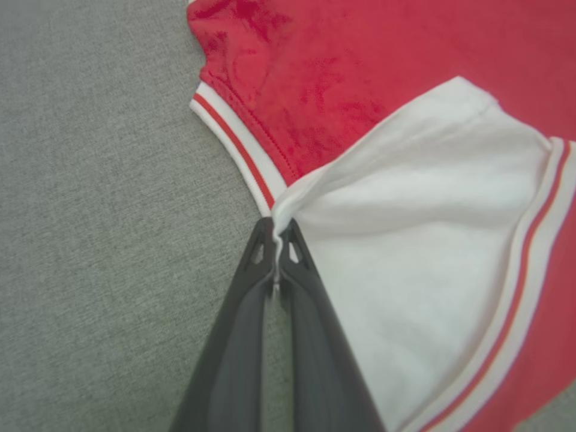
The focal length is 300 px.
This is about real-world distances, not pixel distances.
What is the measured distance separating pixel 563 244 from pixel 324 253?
103 mm

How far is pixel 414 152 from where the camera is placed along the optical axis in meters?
0.125

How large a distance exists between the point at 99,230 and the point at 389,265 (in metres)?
0.132

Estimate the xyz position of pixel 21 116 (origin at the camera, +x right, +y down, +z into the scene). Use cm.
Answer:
(-15.2, -5.6, 14.9)

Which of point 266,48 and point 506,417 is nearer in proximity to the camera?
point 506,417

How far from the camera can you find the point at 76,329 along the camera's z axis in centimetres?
12.0

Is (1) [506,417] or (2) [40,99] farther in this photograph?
(2) [40,99]

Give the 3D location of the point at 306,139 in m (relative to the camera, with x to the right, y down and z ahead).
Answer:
(0.009, -0.036, 0.137)

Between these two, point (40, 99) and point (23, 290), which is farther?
point (40, 99)

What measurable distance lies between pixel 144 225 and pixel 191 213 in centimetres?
2.3

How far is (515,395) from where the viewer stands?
12.0 centimetres

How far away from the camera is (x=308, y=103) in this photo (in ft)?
0.458

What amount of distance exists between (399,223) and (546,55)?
134 millimetres

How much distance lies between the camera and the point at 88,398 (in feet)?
0.375

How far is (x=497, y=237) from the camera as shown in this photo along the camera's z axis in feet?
0.422

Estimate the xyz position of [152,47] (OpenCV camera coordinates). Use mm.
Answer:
(-79, -99, 161)

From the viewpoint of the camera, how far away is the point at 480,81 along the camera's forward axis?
15.3 centimetres

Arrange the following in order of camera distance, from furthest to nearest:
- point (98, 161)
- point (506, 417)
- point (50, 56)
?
point (50, 56), point (98, 161), point (506, 417)

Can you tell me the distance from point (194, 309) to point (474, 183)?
13.1cm

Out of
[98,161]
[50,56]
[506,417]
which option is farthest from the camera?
[50,56]

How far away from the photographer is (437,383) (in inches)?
4.55

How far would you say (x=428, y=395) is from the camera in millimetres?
115

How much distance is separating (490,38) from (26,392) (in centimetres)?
28.5
